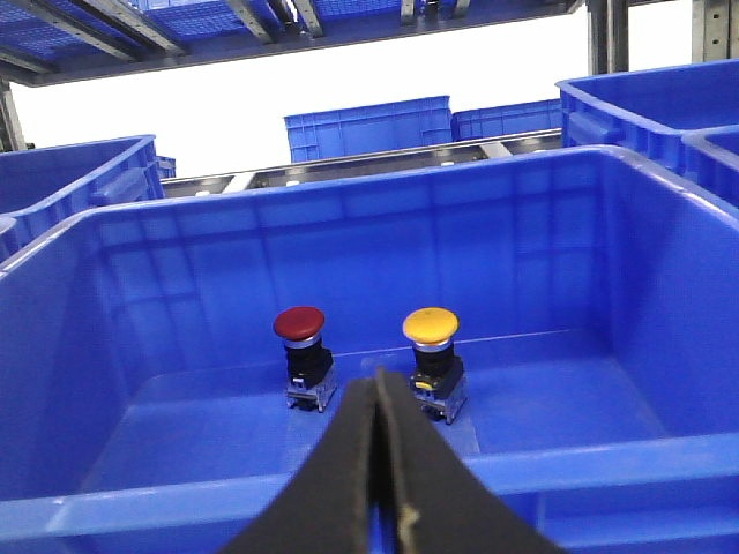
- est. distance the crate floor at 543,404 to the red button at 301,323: 190 mm.
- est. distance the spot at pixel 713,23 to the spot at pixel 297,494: 1460 mm.
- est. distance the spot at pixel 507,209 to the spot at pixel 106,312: 334 mm.
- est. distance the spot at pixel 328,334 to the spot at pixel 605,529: 346 mm.
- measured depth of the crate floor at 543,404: 425 mm.
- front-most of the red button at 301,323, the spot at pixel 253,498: The spot at pixel 253,498.
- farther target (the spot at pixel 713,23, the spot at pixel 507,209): The spot at pixel 713,23.
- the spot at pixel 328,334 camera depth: 501 mm.
